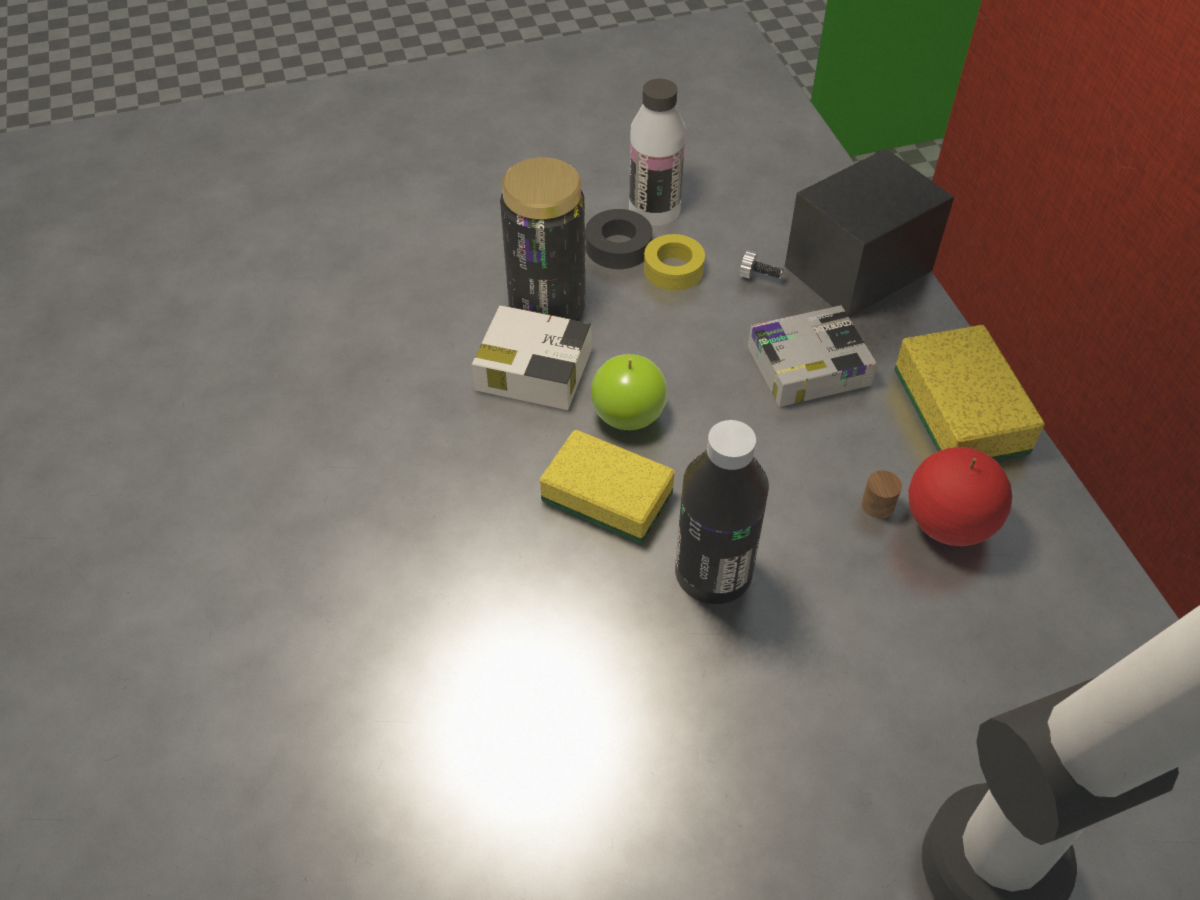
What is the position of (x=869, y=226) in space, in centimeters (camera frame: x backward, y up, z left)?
(-97.0, 18.5, -22.3)

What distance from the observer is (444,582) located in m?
0.854

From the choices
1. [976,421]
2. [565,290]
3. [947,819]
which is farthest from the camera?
[565,290]

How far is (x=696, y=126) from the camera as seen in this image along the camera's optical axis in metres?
1.196

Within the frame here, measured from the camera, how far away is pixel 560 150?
46.12 inches

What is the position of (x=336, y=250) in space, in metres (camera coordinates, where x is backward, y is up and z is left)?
(-1.079, 0.184, 0.243)

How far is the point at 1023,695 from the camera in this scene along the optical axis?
79.8 centimetres

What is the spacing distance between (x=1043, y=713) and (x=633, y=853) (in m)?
0.276

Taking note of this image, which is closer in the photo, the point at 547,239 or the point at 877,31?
the point at 547,239

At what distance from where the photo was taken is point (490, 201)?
1.122m

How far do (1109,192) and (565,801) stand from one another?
3.140 feet

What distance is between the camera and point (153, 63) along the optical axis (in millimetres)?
2915

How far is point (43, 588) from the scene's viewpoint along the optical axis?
2.791ft

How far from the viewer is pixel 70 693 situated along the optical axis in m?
0.798

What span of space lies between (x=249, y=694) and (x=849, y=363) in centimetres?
52.4

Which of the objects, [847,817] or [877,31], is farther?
[877,31]

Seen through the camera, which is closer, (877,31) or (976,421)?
(976,421)

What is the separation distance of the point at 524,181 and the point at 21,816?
0.570 m

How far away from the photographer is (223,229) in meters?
1.097

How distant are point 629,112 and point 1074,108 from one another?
0.522 metres

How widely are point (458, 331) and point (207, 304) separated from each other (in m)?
0.226

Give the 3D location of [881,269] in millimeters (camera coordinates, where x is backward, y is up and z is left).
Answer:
(-1001, 154, -240)

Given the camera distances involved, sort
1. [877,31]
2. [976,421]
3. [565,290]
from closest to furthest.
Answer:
[976,421]
[565,290]
[877,31]
